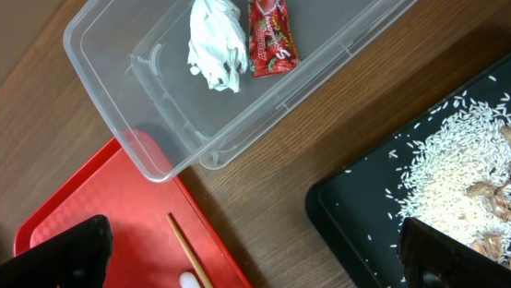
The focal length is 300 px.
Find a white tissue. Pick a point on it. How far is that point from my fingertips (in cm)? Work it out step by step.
Where the fingertips would meet: at (253, 230), depth ~ 9.5 cm
White tissue: at (217, 40), depth ~ 31.8 cm
Ahead = object depth - fingertip depth = 31.8 - 9.5 = 22.3 cm
Right of the fingertips ~ -3.9 cm
Down from the fingertips ~ -12.0 cm
Straight-line distance = sqrt(ahead**2 + right**2 + down**2) = sqrt(22.3**2 + (-3.9)**2 + (-12.0)**2) = 25.6 cm
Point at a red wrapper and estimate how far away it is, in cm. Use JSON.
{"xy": [272, 48], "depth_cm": 30.2}
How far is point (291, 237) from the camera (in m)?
0.325
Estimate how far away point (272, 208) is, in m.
0.332
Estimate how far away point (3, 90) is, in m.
0.461
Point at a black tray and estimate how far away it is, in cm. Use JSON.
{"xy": [348, 204], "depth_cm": 30.6}
